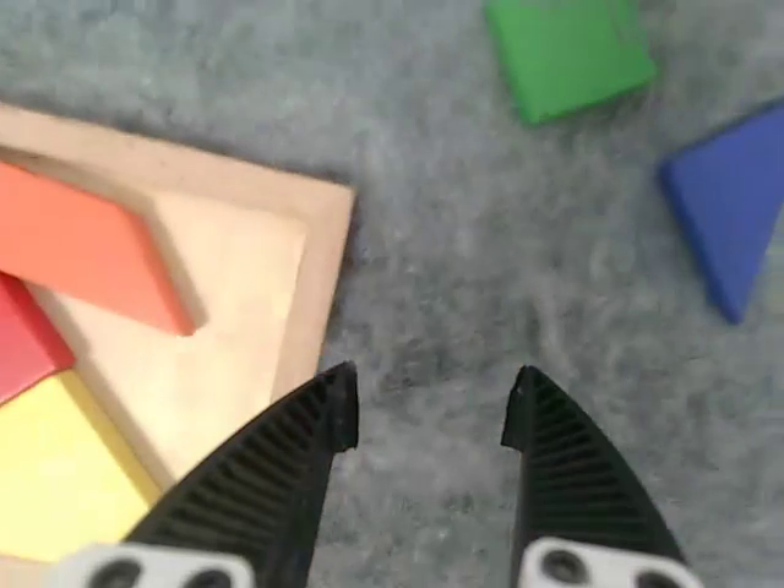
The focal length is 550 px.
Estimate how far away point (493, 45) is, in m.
0.150
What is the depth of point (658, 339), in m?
0.158
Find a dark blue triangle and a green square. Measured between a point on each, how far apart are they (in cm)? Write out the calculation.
Dark blue triangle: pixel (733, 201), depth ≈ 14.9 cm
Green square: pixel (570, 52), depth ≈ 14.4 cm
Difference across the image ≈ 5.9 cm
Depth difference = 14.9 − 14.4 = 0.5 cm
Straight-line distance = √(difference across the image² + depth difference²) = √(5.9² + 0.5²) = 5.9 cm
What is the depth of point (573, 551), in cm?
7.4
